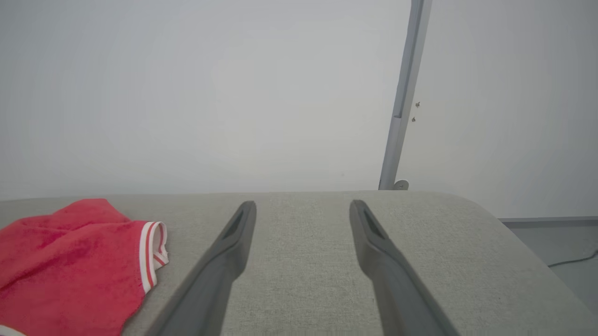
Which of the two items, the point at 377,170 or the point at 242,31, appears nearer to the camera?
the point at 242,31

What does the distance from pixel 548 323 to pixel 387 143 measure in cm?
43.6

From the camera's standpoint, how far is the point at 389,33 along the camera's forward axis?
47.3 centimetres

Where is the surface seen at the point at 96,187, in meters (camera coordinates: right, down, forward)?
(-0.541, 0.055, 0.595)

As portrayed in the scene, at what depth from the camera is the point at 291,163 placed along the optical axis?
1.953ft

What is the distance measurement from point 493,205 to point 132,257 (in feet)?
3.033

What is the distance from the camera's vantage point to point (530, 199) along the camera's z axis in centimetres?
70.6

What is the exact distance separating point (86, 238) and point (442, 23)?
715 mm

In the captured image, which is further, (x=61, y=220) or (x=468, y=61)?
(x=468, y=61)

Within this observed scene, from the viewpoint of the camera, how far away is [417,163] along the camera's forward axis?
0.632 m

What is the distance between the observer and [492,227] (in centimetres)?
34.7

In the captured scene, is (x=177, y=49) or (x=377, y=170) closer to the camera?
(x=177, y=49)

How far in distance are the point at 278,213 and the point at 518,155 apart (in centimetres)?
72.1

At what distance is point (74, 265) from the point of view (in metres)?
0.228

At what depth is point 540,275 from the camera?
26.6 cm

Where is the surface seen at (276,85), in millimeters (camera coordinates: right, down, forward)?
(-50, -180, 507)

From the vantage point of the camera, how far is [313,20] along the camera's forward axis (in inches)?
17.93

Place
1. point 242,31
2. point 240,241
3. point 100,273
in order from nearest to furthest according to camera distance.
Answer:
point 240,241 → point 100,273 → point 242,31

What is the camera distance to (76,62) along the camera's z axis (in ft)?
1.484

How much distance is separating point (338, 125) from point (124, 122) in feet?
1.648

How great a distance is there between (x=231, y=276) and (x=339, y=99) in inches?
19.88

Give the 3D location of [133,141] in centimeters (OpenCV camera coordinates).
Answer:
(-39.9, -6.2, 54.4)

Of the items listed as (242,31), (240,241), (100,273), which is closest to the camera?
(240,241)
